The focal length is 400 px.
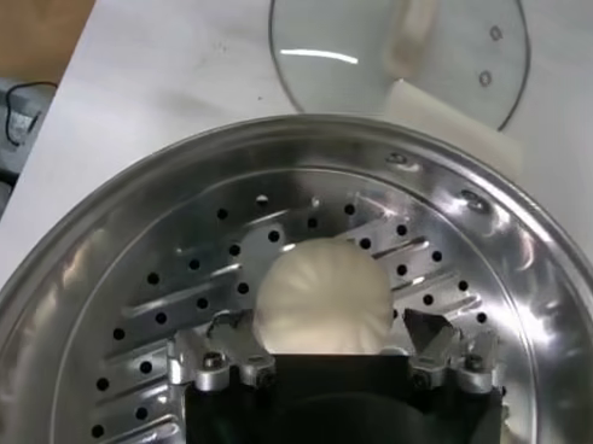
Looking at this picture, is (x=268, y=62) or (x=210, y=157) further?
(x=268, y=62)

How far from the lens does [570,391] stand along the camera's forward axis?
0.640 feet

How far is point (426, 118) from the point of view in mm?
209

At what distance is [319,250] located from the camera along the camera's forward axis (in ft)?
0.72

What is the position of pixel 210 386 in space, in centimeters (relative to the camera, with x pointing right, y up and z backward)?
(-3.0, -5.9, -14.1)

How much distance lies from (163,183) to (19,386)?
0.12 metres

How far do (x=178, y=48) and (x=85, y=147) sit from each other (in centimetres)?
13.5

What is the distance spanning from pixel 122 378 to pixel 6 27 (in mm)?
1357

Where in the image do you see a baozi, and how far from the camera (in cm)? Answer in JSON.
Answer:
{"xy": [321, 293], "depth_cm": 20.8}

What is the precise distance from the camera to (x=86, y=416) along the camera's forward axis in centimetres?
22.2

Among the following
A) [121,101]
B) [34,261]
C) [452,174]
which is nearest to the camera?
[34,261]

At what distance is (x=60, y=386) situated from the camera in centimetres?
21.4

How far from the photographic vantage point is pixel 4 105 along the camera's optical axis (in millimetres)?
956

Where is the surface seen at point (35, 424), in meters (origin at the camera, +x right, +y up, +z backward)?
(-0.130, -0.101, -0.200)

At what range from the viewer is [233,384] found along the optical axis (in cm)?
14.8

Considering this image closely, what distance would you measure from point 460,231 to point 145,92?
1.077 ft

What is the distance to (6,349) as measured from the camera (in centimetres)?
16.9

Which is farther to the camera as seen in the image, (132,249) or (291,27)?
(291,27)
